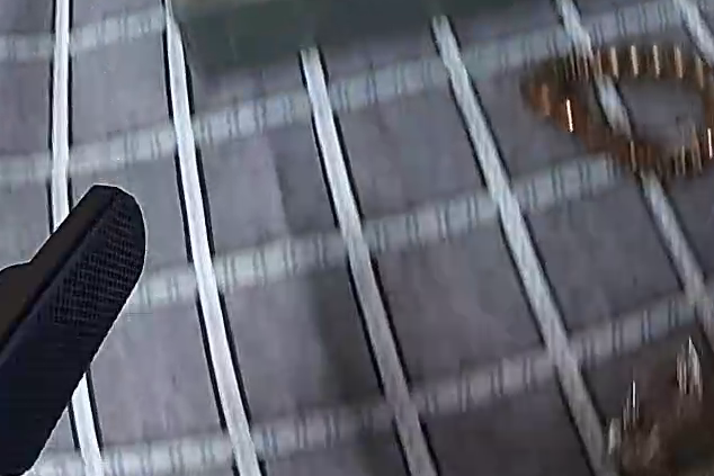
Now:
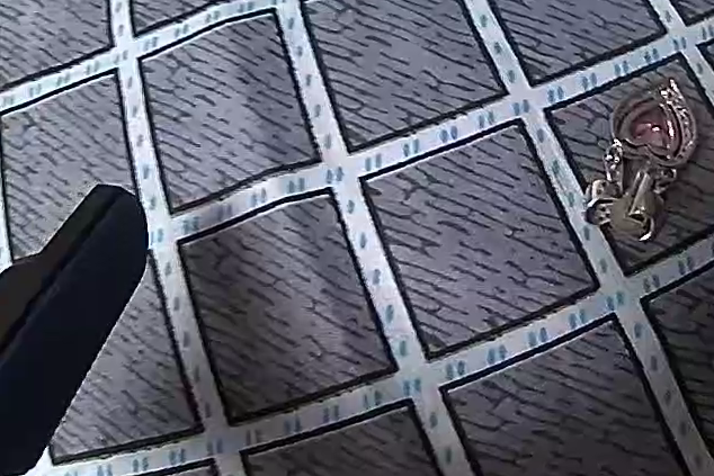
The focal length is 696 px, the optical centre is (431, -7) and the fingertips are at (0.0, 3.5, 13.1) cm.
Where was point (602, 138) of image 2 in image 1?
[623, 391]
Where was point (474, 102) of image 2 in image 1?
[518, 348]
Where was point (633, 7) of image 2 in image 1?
[661, 266]
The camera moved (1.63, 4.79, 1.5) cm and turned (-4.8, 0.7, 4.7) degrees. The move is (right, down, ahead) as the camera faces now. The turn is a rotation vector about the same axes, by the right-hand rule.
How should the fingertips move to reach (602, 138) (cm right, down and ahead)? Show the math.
Match in image 1: (623, 391)
Lens distortion: too large to triangulate
Depth ≈ 13.4 cm
Right of the camera ≈ 3.4 cm
Down from the camera ≈ 2.9 cm
From the fingertips = (right, down, depth) − fingertips = (3.4, 2.9, 13.4) − (0.0, 3.5, 13.1) = (3.4, -0.6, 0.3) cm
Between the fingers? maybe
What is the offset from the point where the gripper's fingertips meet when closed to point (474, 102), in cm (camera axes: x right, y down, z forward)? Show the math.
Match in image 1: (518, 348)
Lens distortion: too large to triangulate
Depth ≈ 13.9 cm
Right of the camera = (x − centre x) × depth ÷ focal length = (474 − 431) × 13.9 ÷ 696 = 0.9 cm
Down from the camera = (y − centre y) × depth ÷ focal length = (102 − (-7)) × 13.9 ÷ 696 = 2.2 cm
From the fingertips = (right, down, depth) − fingertips = (0.9, 2.2, 13.9) − (0.0, 3.5, 13.1) = (0.9, -1.3, 0.8) cm
Between the fingers? maybe
